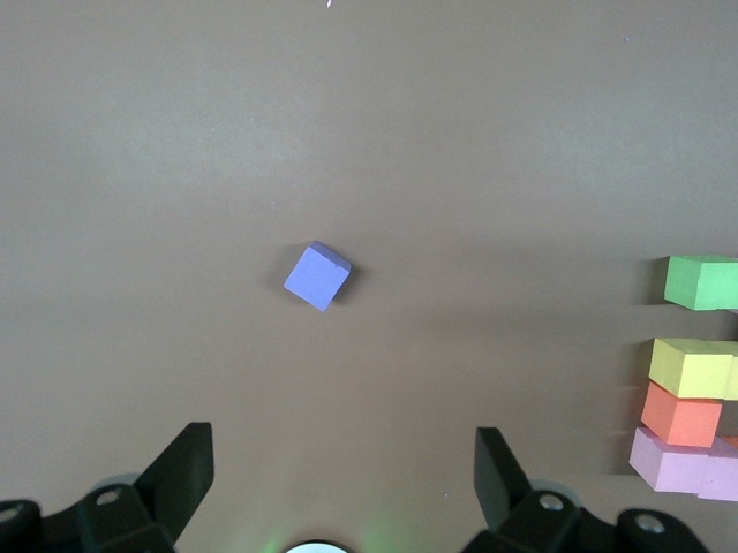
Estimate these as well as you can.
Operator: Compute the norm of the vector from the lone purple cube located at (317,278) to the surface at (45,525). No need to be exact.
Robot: about 44cm
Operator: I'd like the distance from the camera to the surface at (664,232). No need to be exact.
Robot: about 58cm
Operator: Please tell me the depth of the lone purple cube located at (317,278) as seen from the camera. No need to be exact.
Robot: about 54cm
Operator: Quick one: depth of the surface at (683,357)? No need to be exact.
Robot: about 56cm
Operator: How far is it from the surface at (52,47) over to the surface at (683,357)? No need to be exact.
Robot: about 87cm
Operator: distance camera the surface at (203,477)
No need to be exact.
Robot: about 14cm
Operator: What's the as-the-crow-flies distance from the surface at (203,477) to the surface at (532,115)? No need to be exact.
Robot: about 55cm
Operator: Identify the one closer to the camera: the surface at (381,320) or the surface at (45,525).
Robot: the surface at (45,525)
